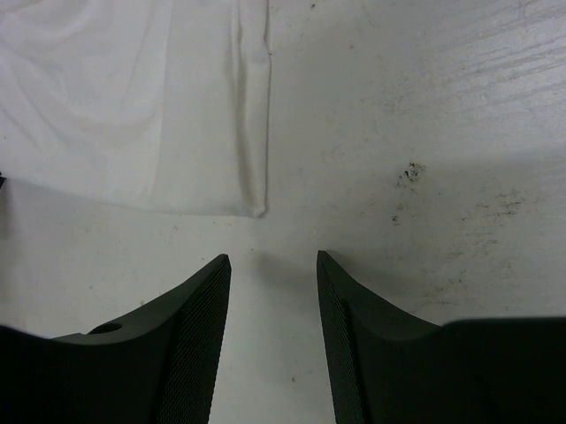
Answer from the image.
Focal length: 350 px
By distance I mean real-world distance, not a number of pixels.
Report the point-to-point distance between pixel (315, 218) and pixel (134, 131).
13.1 cm
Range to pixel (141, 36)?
19.3 cm
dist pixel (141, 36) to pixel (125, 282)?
16.1 cm
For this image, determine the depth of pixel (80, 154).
25.1 cm
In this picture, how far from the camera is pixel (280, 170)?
15.6 cm
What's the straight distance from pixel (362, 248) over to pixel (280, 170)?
5.0 cm
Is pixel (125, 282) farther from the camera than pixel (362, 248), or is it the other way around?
Pixel (125, 282)
